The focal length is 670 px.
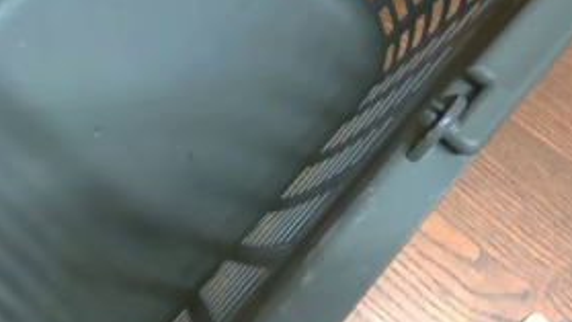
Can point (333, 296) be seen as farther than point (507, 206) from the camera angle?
No

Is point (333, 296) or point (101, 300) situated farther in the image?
point (101, 300)

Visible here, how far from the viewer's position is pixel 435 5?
0.404 m

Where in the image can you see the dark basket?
[101, 122]

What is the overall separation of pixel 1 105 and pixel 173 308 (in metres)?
0.174

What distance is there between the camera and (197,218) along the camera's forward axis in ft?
1.388

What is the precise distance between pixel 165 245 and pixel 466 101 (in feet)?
0.981

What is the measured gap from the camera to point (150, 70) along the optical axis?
43.7 cm

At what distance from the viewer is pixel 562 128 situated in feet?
1.567

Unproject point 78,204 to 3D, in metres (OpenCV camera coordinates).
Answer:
(-0.133, 0.027, 0.417)

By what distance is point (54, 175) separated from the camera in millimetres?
419

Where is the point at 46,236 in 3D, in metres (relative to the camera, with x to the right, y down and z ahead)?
(-0.152, 0.048, 0.412)

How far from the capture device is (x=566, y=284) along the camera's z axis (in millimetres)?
456

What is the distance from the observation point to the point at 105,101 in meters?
0.431

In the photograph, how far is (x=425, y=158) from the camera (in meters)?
0.148

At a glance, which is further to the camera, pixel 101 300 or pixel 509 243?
pixel 509 243

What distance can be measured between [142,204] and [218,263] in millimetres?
61

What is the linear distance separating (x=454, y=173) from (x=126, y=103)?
319 millimetres
